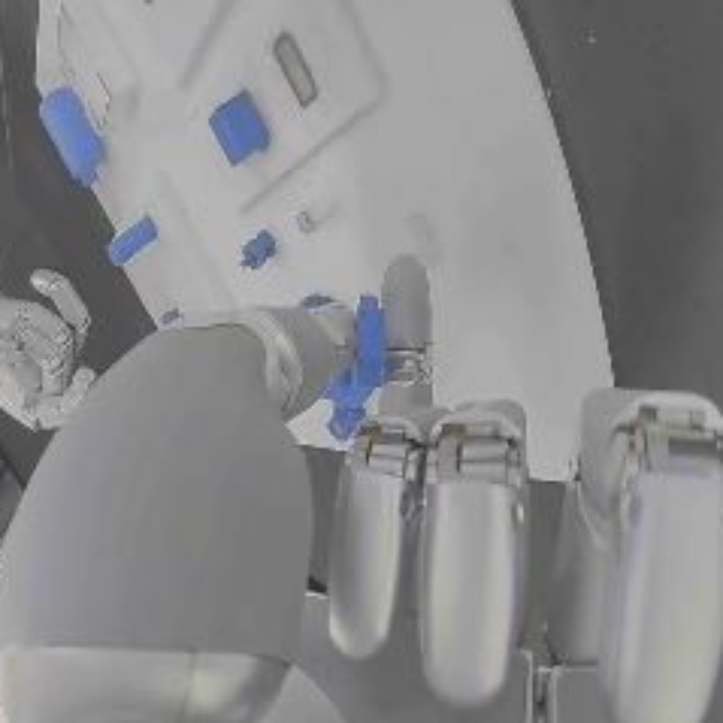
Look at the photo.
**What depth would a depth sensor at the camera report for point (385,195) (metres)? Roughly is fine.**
The distance between the camera and point (385,195) comes out to 0.16 m.

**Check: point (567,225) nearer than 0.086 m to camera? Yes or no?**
no

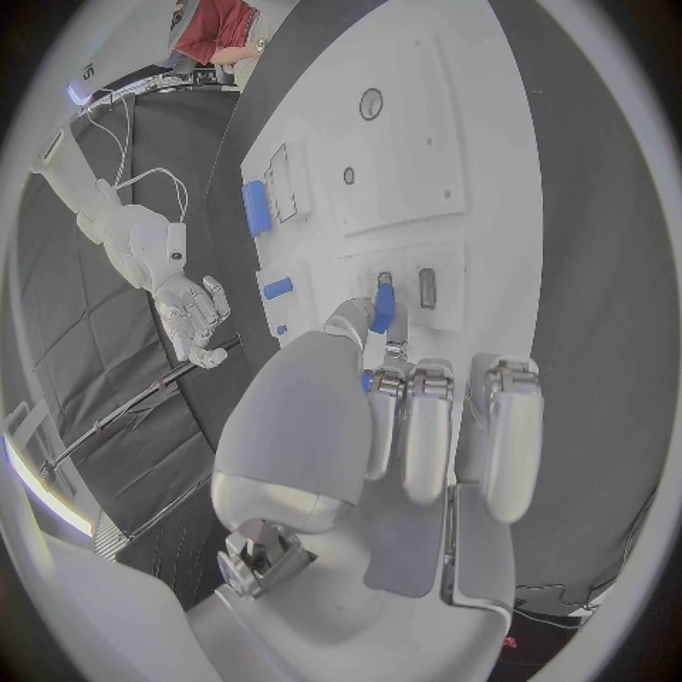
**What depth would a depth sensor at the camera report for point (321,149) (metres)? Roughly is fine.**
The distance between the camera and point (321,149) comes out to 0.16 m.

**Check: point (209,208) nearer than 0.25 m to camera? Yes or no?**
no

